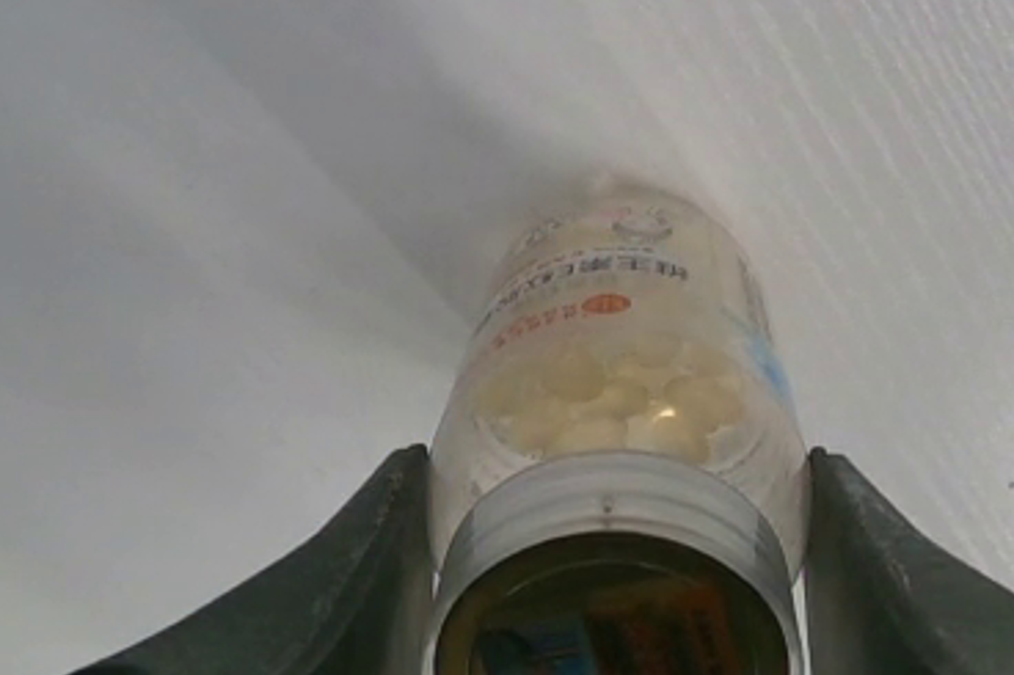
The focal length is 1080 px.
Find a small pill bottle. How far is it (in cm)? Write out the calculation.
Position in the image: (615, 326)
Edges: (427, 490), (810, 509)
Apparent span = sqrt((810 - 427)**2 + (509 - 490)**2) = 383 px
Physical span ~ 4.7 cm
Distance from the camera = focal length * physical span / apparent span = 1080 * 4.7 / 383 = 13.3 cm
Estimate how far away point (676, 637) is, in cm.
11.3
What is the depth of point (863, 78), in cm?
17.7
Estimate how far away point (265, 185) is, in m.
0.184
